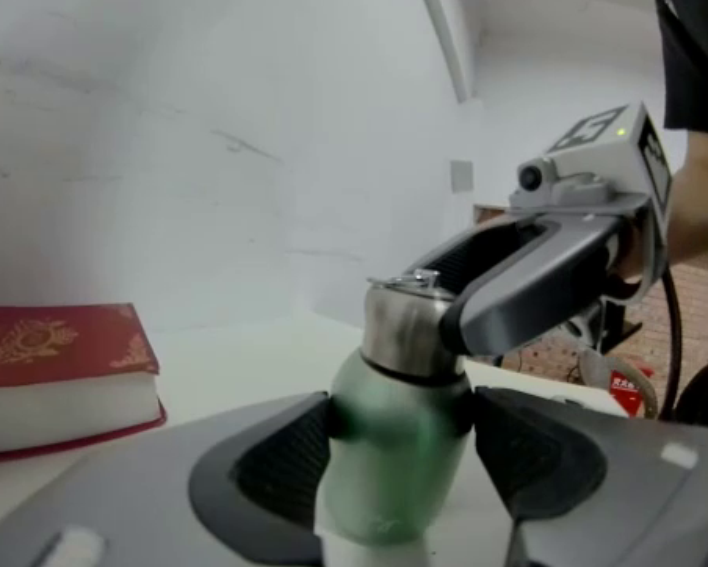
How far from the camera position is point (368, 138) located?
1.893 feet

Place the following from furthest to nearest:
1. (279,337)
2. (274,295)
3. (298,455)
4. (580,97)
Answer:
(580,97), (274,295), (279,337), (298,455)

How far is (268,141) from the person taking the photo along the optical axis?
0.359 metres

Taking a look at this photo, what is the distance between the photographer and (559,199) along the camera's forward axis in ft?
0.330

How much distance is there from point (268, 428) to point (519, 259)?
115 millimetres

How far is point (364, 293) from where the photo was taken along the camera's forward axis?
0.721 metres

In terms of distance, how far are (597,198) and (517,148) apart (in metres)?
1.669

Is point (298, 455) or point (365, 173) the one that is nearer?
point (298, 455)

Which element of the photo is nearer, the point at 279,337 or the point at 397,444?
the point at 397,444

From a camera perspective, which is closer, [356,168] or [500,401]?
[500,401]

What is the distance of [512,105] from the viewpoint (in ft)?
3.844

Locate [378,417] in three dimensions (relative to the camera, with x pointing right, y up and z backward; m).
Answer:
(0.009, -0.059, -0.096)

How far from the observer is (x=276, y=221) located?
1.367 ft

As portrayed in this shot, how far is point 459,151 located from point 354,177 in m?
1.144

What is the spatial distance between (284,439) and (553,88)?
221.3 cm

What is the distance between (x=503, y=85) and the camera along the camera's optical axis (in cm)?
119.5

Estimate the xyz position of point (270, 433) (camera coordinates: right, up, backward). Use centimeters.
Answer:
(-3.0, -5.1, -7.4)

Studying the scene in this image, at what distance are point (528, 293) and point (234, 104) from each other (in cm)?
42.8

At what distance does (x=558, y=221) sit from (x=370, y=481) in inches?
6.47

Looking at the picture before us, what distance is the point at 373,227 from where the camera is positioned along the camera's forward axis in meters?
0.696

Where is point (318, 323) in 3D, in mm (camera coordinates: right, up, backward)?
(-71, -80, -471)

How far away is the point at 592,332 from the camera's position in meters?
0.100

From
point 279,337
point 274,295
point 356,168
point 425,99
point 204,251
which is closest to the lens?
point 204,251
